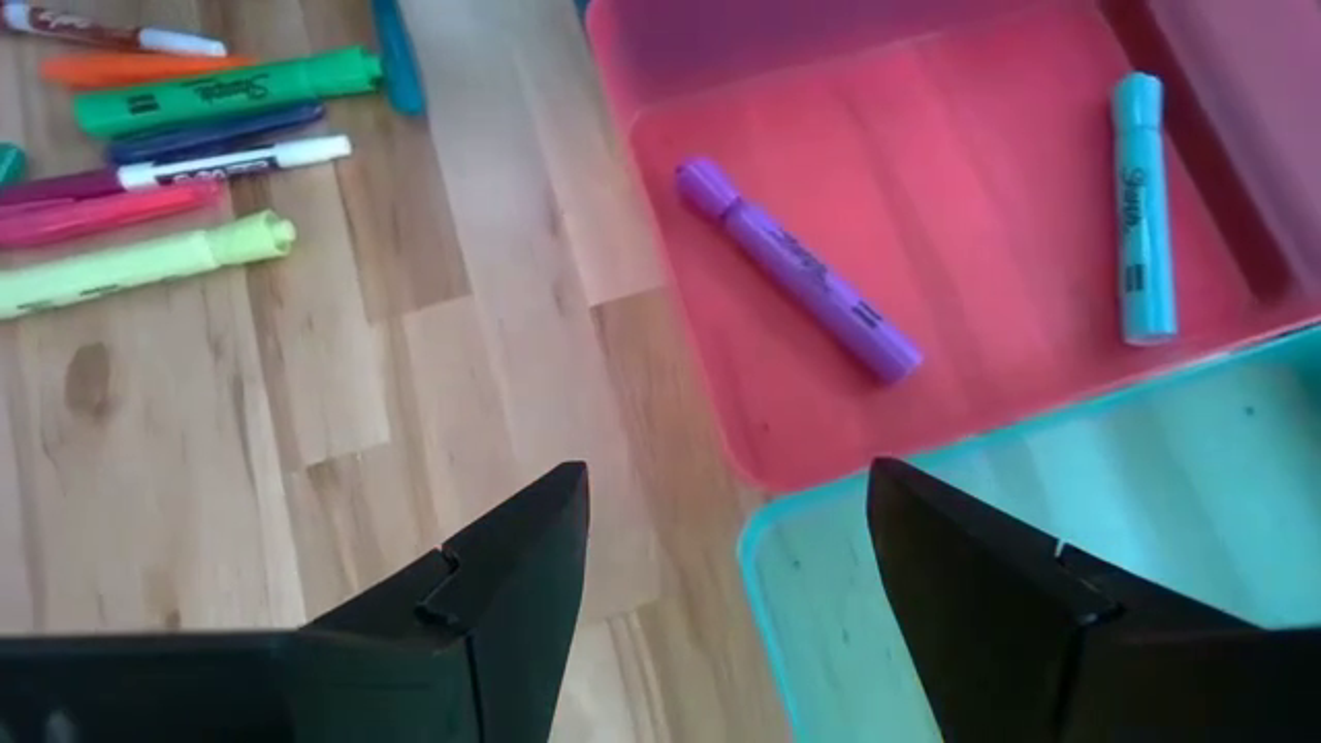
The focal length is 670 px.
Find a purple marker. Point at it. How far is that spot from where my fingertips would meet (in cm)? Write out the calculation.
Where the fingertips would meet: at (739, 484), depth ≈ 10.9 cm
Purple marker: at (801, 269), depth ≈ 26.4 cm
Forward = object depth - fingertip depth = 26.4 - 10.9 = 15.5 cm
Right of the fingertips ≈ 4.0 cm
Down from the fingertips ≈ -5.8 cm
Total distance = √(forward² + right² + down²) = √(15.5² + 4.0² + (-5.8)²) = 17.0 cm
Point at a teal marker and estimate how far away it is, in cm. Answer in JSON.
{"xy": [1142, 203], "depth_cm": 27.3}
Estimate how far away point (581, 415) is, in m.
0.264
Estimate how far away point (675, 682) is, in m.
0.242
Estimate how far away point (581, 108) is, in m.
0.295
